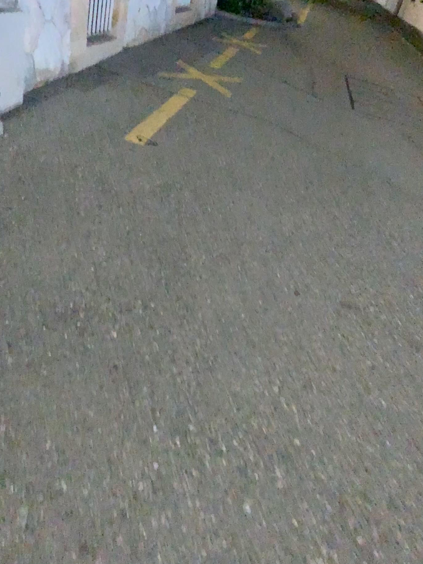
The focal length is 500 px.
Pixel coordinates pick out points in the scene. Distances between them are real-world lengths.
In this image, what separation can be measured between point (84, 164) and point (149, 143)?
26.1 inches

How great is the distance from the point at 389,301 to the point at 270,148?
193cm

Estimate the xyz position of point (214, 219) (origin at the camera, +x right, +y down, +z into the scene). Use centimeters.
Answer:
(2, -35, 277)

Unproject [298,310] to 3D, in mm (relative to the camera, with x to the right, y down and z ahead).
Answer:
(394, 130, 2258)

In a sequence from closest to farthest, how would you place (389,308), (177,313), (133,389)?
(133,389), (177,313), (389,308)

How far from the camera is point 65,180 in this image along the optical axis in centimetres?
273

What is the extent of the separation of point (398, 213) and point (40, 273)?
256 cm

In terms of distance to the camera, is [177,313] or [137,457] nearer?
[137,457]

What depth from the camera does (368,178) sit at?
398cm

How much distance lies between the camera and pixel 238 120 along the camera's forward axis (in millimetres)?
4362

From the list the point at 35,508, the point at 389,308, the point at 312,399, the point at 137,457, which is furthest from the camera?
the point at 389,308

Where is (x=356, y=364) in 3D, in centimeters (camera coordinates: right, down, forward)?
(60, 34, 206)

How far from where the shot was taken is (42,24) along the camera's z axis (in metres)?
3.59

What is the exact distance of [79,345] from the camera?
1772 mm

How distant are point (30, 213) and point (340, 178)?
2.41 meters

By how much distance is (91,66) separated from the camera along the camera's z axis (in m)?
4.67

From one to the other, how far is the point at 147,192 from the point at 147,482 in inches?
71.4

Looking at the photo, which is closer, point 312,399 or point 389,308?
point 312,399

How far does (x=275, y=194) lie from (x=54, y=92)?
6.52 feet

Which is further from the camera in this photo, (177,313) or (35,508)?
(177,313)

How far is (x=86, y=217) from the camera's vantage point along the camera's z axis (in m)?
2.47

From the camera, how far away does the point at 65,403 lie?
156 cm

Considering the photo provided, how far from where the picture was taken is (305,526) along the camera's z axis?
1.42 meters
